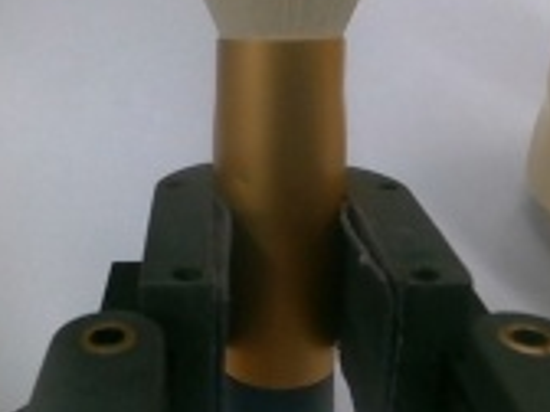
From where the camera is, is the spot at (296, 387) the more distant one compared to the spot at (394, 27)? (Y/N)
N
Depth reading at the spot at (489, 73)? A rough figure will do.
272 millimeters
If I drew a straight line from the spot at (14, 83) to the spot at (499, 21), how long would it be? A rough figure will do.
199 millimeters
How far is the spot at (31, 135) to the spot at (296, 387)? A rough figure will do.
209 millimeters
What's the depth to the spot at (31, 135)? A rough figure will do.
266 millimeters
